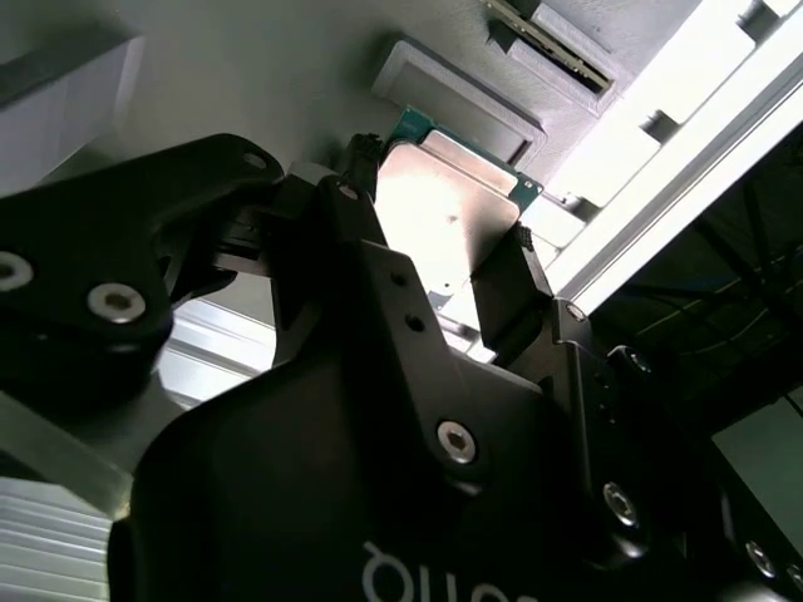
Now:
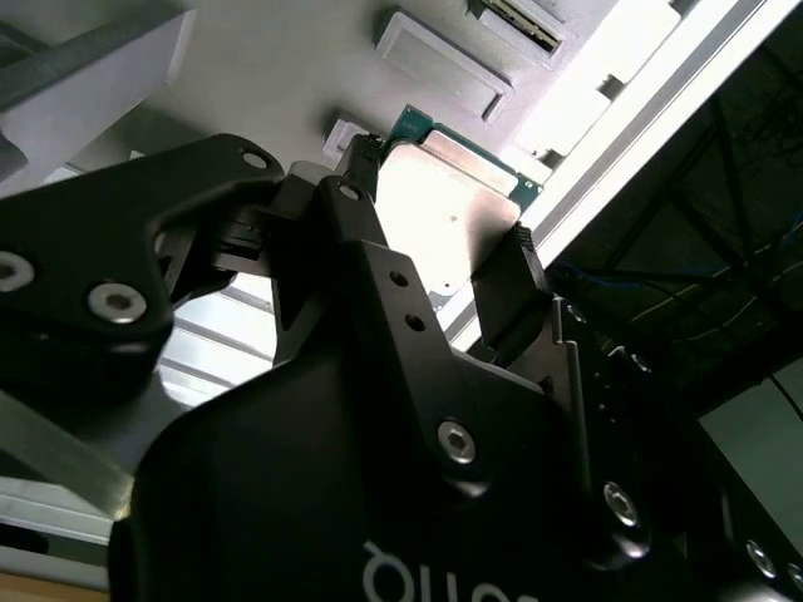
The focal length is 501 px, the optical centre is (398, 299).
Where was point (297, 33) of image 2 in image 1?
[274, 65]
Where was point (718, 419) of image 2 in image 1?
[730, 437]
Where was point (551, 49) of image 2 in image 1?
[599, 90]
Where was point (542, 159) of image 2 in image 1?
[572, 209]
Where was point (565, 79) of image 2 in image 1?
[607, 119]
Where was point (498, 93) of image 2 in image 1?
[527, 140]
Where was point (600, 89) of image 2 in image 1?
[646, 128]
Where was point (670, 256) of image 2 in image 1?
[679, 268]
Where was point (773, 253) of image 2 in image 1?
[785, 266]
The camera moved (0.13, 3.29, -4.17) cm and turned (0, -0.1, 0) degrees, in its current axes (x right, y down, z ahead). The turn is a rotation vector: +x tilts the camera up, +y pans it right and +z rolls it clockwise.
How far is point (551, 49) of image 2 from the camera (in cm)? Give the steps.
Same point in image 1: (599, 90)
Lens distortion: small
Without the rotation = (599, 90) rotated by (0, 0.1, 0) degrees = (600, 90)
Shift in x = 600 − 551 = 49 px
Pixels from centre = 600 − 398 = 202 px
Depth = (focal length × move right − pixels from centre × move ahead) / shift = (501 × 0.13 − 202 × (-4.17)) / 49 = (65.13 − (-842.34)) / 49 = 907.47 / 49 = 18.5 cm
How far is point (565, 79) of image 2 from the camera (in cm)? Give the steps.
Same point in image 1: (607, 119)
Lens distortion: small
Without the rotation = (607, 119) rotated by (0, 0.1, 0) degrees = (608, 119)
Shift in x = 608 − 565 = 43 px
Pixels from centre = 608 − 398 = 210 px
Depth = (focal length × move right − pixels from centre × move ahead) / shift = (501 × 0.13 − 210 × (-4.17)) / 43 = (65.13 − (-875.7)) / 43 = 940.83 / 43 = 21.9 cm
